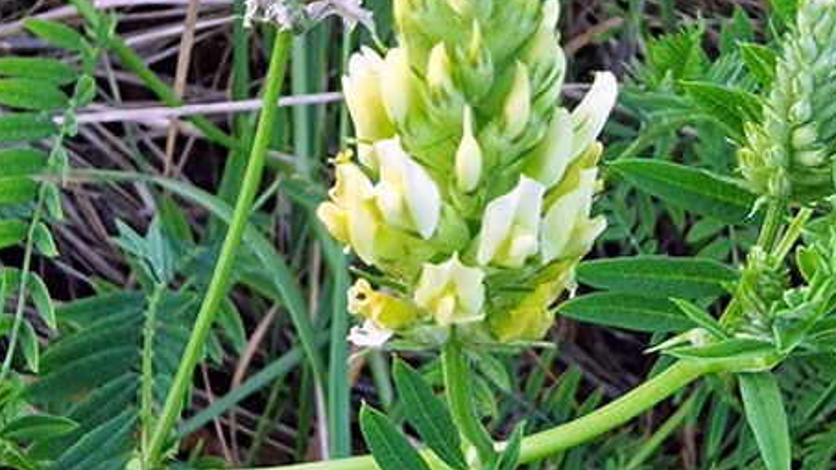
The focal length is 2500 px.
[request] Say how far the flower bud cluster at pixel (x=467, y=146) is from the plant stem at pixel (x=224, y=258).
[reply] 4.2 inches
